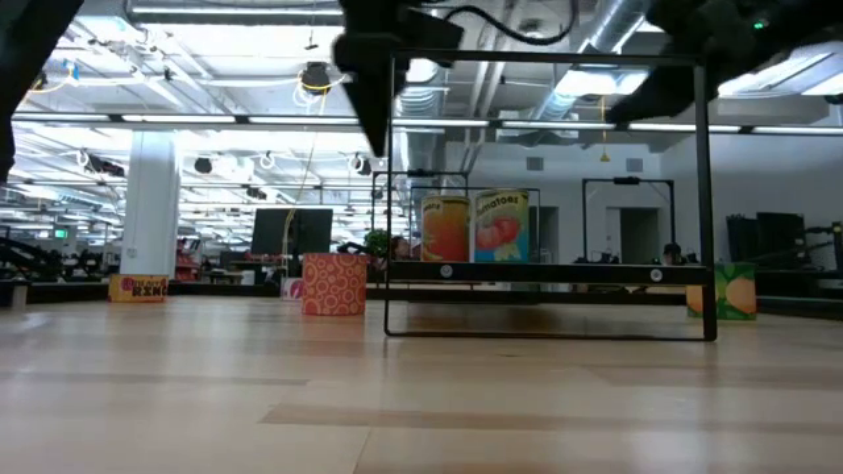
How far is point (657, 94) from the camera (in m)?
0.404
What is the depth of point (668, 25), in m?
0.424
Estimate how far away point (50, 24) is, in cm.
39.0
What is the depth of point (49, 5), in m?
0.382
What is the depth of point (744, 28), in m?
0.318
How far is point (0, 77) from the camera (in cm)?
37.4
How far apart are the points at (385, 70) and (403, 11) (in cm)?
5.4
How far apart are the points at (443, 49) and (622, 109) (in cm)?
18.4
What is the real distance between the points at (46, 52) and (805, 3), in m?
0.671
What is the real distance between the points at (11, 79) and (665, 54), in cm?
58.7
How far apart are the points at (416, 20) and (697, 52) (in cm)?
24.3
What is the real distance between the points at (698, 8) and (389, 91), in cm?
25.4
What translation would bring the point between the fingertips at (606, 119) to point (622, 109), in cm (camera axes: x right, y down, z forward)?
0.9, -0.5, -1.4
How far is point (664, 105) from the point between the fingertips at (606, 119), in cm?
5.2
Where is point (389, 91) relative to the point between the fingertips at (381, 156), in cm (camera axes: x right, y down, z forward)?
1.1, -5.3, -3.6
